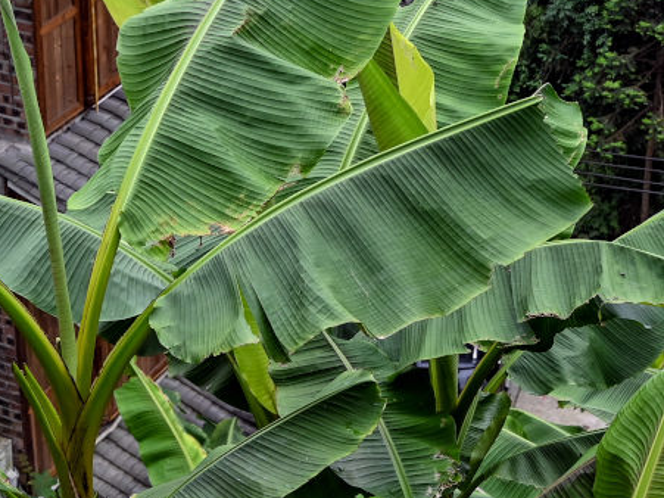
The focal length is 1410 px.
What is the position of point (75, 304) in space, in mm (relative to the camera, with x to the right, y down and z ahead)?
(-844, 180, 4601)

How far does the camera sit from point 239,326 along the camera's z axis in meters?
3.79

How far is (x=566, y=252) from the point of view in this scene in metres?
4.41

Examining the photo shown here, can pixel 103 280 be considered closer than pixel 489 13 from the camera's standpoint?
Yes

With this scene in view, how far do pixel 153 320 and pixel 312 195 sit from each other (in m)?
0.60

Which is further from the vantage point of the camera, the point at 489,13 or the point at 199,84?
the point at 489,13

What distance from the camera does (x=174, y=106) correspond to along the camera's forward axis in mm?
4133

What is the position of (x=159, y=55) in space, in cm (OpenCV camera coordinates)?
(-53, -59, 431)

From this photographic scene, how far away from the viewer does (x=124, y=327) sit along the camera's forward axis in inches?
180

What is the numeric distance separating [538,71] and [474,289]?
16.5 m

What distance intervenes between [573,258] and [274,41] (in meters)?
1.10

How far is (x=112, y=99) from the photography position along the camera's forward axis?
39.3ft

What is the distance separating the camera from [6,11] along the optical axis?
3762 mm

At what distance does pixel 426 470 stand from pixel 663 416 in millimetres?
887

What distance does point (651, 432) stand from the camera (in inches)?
155

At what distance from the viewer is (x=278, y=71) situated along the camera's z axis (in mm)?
4197

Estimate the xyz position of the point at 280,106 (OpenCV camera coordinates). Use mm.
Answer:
(-153, -409, 4138)

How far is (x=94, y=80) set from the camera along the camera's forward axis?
1161cm

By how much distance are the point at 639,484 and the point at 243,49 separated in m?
1.67

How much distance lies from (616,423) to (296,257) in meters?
1.00
